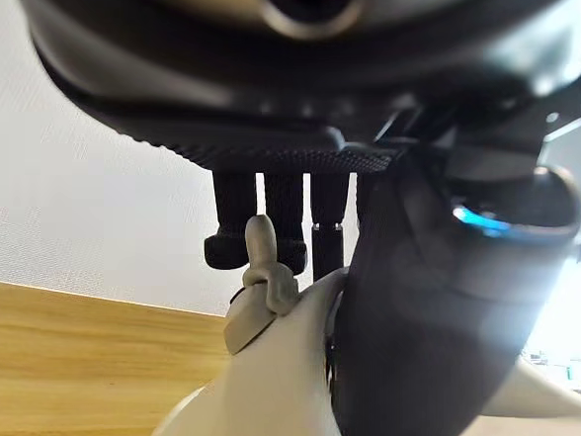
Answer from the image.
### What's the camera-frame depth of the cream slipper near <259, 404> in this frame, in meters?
0.061 m

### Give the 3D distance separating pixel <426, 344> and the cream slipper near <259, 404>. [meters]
0.037 m

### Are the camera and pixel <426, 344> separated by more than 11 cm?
no

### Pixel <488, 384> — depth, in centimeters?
5.2 cm

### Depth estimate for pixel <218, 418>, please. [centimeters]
6.6 cm

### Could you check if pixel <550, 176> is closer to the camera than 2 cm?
no

